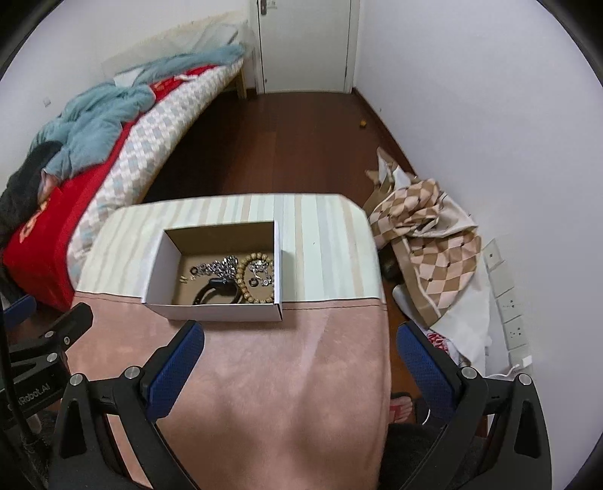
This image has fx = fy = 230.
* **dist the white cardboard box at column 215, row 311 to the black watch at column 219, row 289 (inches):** 2.8
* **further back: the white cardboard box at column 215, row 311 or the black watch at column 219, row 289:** black watch
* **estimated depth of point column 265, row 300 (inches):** 12.6
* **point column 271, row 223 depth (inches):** 12.5
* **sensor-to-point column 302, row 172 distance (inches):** 45.6
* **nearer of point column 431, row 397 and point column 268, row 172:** point column 431, row 397
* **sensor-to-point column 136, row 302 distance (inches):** 12.5
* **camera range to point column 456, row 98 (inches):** 22.9
